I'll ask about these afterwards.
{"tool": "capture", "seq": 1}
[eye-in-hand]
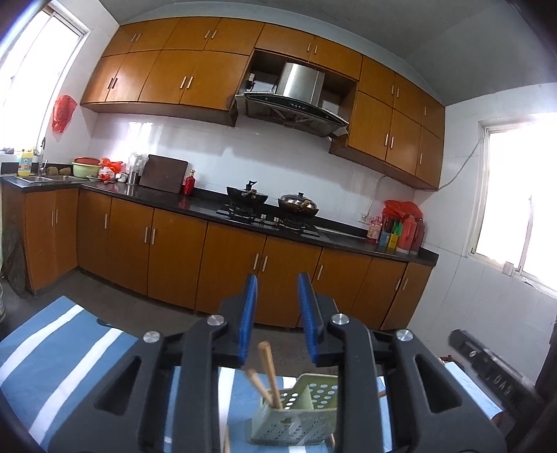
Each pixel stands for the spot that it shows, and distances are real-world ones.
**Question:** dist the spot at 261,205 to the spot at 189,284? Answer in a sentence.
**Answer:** The vector from the spot at 261,205 to the spot at 189,284 has a length of 0.82 metres.

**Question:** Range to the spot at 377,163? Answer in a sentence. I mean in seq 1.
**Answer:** Along the camera's viewing axis, the spot at 377,163 is 1.65 metres out.

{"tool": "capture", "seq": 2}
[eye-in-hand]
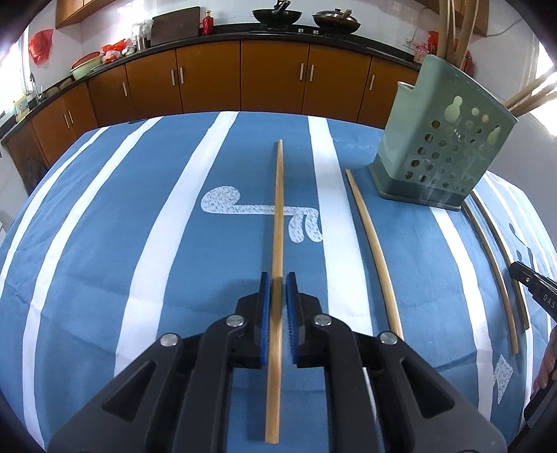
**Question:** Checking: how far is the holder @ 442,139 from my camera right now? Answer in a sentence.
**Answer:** From where the picture was taken, the holder @ 442,139 is about 0.13 metres away.

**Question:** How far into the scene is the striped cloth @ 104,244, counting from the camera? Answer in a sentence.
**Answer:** The distance between the lens and the striped cloth @ 104,244 is 0.13 metres.

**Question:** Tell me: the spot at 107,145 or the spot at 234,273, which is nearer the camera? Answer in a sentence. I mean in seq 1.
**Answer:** In the comparison between the spot at 107,145 and the spot at 234,273, the closer to the camera is the spot at 234,273.

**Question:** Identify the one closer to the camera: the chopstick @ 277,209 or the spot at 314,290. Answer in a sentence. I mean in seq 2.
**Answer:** Between the spot at 314,290 and the chopstick @ 277,209, the nearer to the camera turns out to be the spot at 314,290.

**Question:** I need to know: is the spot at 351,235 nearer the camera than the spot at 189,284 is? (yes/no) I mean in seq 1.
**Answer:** no

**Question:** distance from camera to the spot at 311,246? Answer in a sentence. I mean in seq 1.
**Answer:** The distance from the camera to the spot at 311,246 comes out to 1.37 metres.

